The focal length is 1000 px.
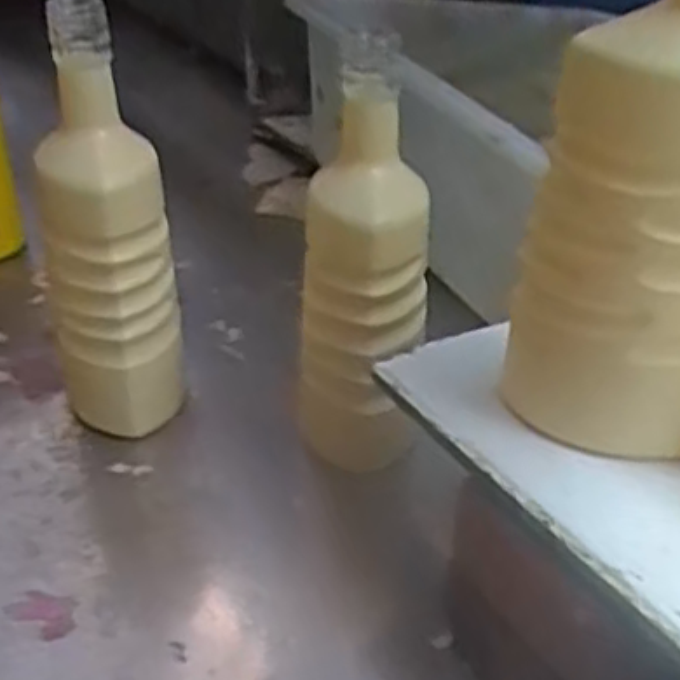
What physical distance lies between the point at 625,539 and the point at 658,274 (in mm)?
110

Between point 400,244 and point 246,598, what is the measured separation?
211 mm

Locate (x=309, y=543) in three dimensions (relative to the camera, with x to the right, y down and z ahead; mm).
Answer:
(-18, 122, 593)

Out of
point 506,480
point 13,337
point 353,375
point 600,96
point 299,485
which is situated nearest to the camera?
point 600,96

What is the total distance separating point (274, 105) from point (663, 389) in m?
0.691

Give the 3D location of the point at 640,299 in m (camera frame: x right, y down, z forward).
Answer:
(0.125, -0.017, 0.414)

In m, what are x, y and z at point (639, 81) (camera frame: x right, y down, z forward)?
(0.108, -0.093, 0.369)

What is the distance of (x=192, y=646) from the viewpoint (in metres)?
0.506

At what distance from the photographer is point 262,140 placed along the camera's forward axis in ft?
3.194

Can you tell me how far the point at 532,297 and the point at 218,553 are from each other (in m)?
0.244

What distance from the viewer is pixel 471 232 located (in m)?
0.720

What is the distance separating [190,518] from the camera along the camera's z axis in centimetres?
60.0

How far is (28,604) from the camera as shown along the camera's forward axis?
528 mm

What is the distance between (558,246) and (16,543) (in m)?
0.348

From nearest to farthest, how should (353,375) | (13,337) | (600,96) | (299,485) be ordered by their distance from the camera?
1. (600,96)
2. (353,375)
3. (299,485)
4. (13,337)

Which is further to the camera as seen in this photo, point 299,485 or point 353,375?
point 299,485

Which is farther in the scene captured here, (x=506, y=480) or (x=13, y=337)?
(x=13, y=337)

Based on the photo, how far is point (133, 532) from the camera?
0.582 m

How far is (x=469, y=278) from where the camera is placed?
760mm

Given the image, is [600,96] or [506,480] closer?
[600,96]

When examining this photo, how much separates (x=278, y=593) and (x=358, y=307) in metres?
0.167

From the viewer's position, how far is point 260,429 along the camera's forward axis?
0.688 meters

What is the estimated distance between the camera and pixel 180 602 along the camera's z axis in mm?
531
